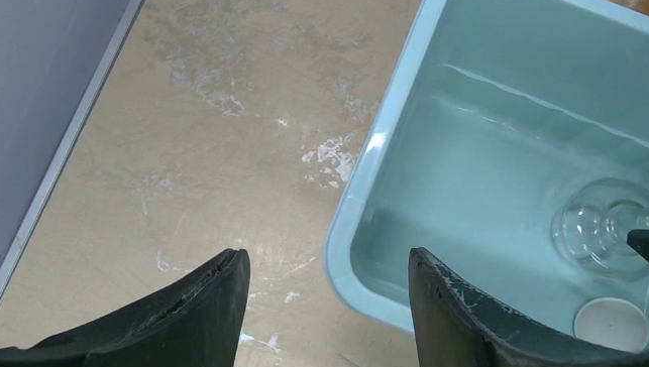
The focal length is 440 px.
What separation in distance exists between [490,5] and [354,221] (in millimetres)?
164

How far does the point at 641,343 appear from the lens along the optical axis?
337 millimetres

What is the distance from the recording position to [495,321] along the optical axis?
82mm

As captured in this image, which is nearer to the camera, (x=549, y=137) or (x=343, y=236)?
(x=343, y=236)

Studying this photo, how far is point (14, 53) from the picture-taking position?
346 millimetres

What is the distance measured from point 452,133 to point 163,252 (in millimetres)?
262

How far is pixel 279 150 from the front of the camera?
0.374 m

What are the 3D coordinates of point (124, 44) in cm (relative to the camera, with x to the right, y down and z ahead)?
(-17.6, -12.3, 39.3)

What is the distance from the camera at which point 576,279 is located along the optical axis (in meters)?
0.348

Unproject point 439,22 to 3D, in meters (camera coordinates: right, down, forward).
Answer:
(0.066, -0.092, 0.244)

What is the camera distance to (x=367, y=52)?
390 mm

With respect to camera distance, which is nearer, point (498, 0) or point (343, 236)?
point (343, 236)

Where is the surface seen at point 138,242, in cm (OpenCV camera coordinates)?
(-15.0, 4.8, 36.1)

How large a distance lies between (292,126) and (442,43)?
5.61 inches

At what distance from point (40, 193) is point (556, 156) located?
0.445 metres

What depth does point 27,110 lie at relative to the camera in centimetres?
37.6

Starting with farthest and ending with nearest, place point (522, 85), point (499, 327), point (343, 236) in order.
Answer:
point (522, 85), point (343, 236), point (499, 327)

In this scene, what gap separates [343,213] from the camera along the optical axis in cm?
21.6

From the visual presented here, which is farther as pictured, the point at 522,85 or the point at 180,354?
the point at 522,85

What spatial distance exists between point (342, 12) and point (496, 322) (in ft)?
1.203

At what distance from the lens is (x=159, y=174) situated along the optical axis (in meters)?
0.371

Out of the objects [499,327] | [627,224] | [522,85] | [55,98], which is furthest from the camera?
[55,98]

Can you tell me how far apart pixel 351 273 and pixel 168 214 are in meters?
0.210
